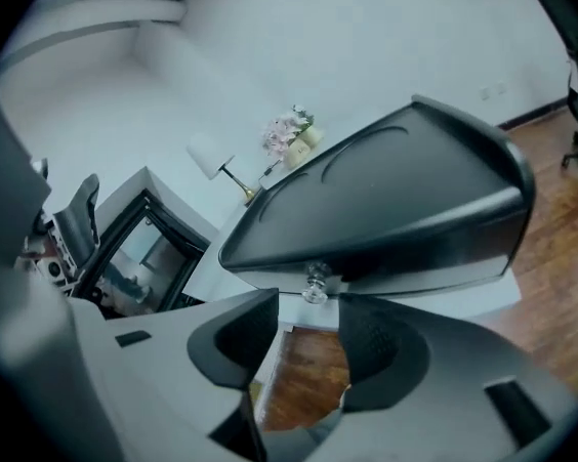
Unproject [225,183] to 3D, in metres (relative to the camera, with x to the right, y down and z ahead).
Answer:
(-0.454, -0.328, 1.037)

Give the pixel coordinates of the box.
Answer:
(385,203)

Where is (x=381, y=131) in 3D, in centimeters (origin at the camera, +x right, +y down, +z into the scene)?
(7.9, -8.6, 10.3)

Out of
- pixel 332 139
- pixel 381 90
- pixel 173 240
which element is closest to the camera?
pixel 332 139

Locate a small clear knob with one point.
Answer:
(314, 284)

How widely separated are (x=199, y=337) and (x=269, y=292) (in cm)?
5.4

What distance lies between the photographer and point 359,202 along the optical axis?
9.5 centimetres

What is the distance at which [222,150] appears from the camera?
1.854 feet

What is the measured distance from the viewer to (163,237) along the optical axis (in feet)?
4.424

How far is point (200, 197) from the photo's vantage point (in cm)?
89.7

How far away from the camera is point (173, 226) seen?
99.4cm

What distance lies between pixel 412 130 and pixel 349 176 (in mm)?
69

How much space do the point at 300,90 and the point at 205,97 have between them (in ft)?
2.259

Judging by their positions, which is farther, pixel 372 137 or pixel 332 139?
pixel 332 139

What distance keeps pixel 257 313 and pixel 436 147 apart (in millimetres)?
134

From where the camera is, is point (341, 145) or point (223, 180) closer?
point (341, 145)

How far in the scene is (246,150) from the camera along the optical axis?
1094mm

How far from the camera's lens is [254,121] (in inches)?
35.13

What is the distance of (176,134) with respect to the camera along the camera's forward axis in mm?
826
